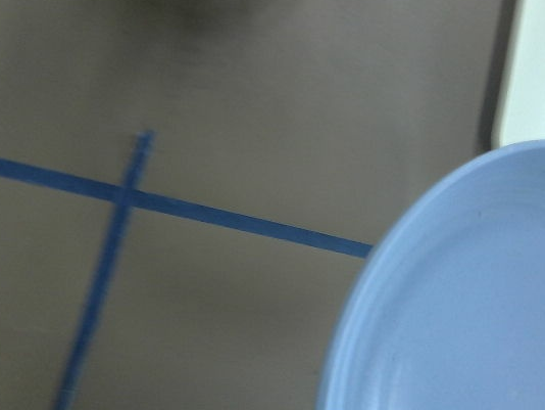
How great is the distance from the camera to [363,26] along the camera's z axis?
30.8 cm

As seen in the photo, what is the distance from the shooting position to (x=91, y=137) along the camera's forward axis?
0.841ft

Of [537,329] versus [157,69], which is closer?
[537,329]

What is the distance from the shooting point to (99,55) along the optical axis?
257mm

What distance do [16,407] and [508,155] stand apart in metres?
0.261

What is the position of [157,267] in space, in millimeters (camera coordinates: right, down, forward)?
(-64, 35, 268)

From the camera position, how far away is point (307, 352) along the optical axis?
0.298m

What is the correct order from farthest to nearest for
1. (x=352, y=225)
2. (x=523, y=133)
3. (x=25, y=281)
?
(x=523, y=133) > (x=352, y=225) > (x=25, y=281)

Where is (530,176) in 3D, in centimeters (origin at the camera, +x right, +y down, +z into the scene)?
(10.4, -1.2, 18.9)

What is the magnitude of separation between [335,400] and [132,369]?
14.1 cm

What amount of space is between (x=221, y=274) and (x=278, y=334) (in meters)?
0.052

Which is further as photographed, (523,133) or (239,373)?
(523,133)

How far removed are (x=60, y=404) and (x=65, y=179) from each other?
4.65 inches

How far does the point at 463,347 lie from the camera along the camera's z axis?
0.191 metres

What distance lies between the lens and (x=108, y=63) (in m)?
0.259

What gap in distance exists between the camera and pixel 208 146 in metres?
0.276

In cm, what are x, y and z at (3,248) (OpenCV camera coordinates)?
(-13.7, 2.2, 24.4)

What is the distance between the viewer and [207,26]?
0.276 m

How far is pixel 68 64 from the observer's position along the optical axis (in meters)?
0.253

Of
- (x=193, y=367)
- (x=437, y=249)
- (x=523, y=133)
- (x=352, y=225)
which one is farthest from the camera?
(x=523, y=133)

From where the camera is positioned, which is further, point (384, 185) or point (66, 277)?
point (384, 185)

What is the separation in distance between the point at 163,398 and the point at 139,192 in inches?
4.56

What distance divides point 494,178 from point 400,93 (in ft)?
0.487
